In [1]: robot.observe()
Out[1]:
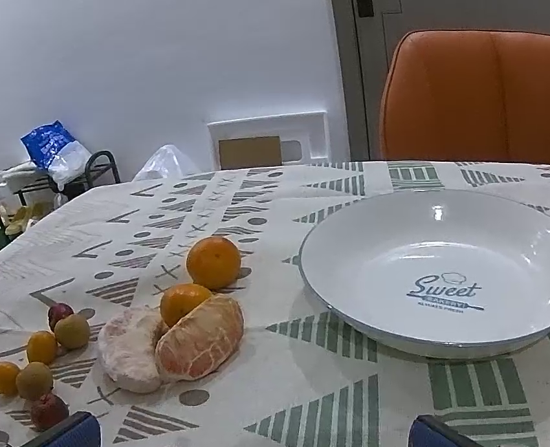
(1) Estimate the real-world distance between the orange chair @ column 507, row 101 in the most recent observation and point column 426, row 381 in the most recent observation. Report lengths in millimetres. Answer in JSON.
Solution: {"result_mm": 685}
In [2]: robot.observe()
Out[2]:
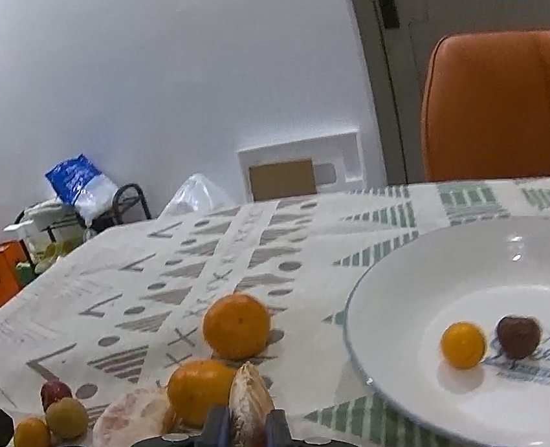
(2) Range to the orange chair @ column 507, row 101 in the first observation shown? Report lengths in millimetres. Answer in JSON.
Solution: {"result_mm": 770}
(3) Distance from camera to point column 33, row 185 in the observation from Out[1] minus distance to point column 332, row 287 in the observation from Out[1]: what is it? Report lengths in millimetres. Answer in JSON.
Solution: {"result_mm": 1663}
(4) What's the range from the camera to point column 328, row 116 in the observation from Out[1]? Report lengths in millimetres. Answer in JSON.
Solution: {"result_mm": 1766}
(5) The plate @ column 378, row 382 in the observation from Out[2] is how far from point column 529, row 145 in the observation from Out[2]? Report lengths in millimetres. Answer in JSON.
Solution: {"result_mm": 619}
